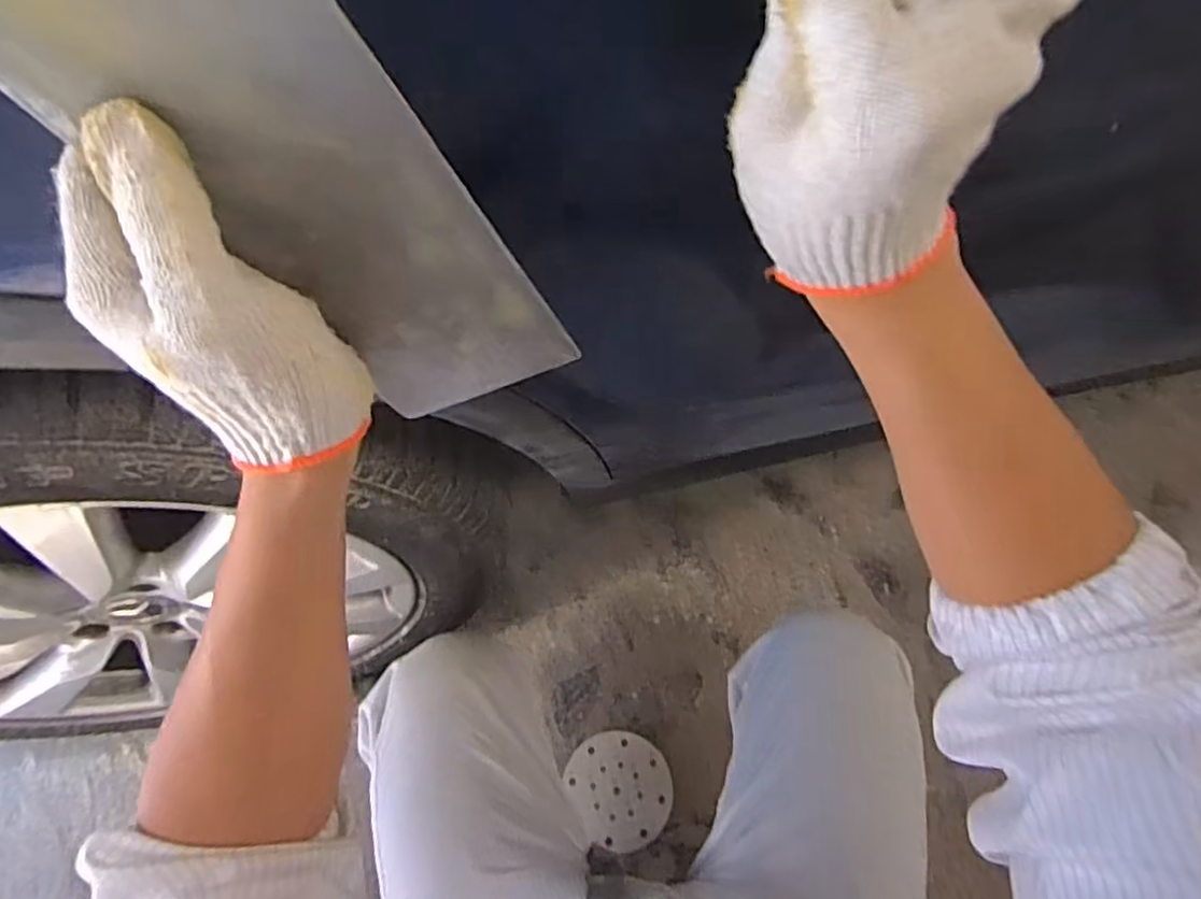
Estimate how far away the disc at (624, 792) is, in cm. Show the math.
Edges: (617, 729), (617, 855)
Physical size ≈ 16.5 cm
Size in the image = 855 − 729 = 126 px
Focal length ≈ 710 px
Depth = focal length × physical size / size in the image = 710 × 16.5 / 126 = 93.0 cm
